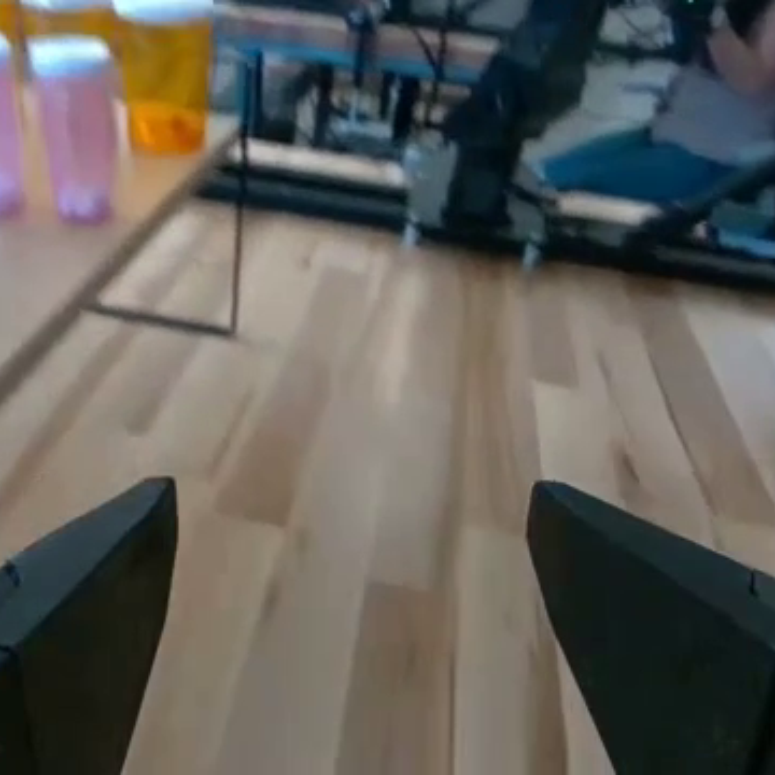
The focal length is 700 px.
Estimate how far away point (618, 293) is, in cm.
58.6
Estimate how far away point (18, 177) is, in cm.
27.1
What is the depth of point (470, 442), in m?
0.41
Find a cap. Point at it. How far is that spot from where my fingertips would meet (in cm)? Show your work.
Where the fingertips would meet: pixel (368, 515), depth: about 11.0 cm
Cap: pixel (63, 54), depth: about 23.6 cm
Forward = object depth - fingertip depth = 23.6 - 11.0 = 12.6 cm
Right of the fingertips: about -9.2 cm
Down from the fingertips: about -13.5 cm
Total distance = sqrt(forward^2 + right^2 + down^2) = sqrt(12.6^2 + (-9.2)^2 + (-13.5)^2) = 20.6 cm
